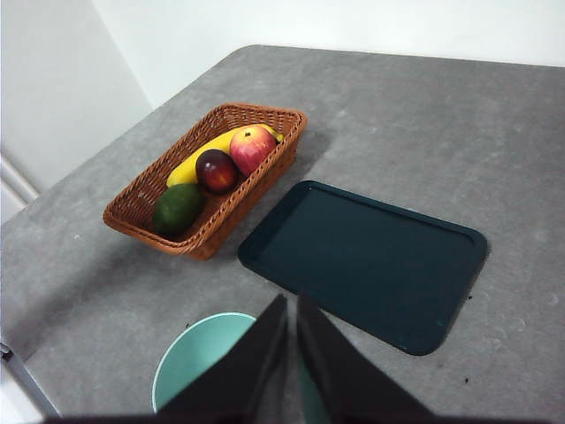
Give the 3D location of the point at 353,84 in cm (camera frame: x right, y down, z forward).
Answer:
(13.3, -23.9, 74.5)

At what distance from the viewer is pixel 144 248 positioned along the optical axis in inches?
22.97

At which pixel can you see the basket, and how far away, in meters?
(232,211), 0.506 meters

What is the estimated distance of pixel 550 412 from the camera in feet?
1.04

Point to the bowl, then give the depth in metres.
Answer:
[199, 358], 0.408 metres

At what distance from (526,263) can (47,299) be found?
0.60 meters

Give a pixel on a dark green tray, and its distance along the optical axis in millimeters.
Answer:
(367, 260), 461 millimeters

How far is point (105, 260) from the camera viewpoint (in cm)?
58.7

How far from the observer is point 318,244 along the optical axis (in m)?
0.50

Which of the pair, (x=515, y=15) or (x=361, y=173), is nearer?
(x=361, y=173)

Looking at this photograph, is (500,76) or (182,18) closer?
(500,76)

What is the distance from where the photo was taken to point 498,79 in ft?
2.10

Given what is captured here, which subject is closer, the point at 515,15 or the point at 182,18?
the point at 515,15

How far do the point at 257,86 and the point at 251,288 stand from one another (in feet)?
1.65

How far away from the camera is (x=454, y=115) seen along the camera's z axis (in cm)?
60.6

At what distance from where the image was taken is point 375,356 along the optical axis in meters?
0.39

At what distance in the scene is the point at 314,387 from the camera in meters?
0.09

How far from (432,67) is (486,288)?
462mm

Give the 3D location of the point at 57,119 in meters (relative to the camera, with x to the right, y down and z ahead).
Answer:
(-0.648, -0.267, 1.165)

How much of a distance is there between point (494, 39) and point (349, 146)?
0.31 meters
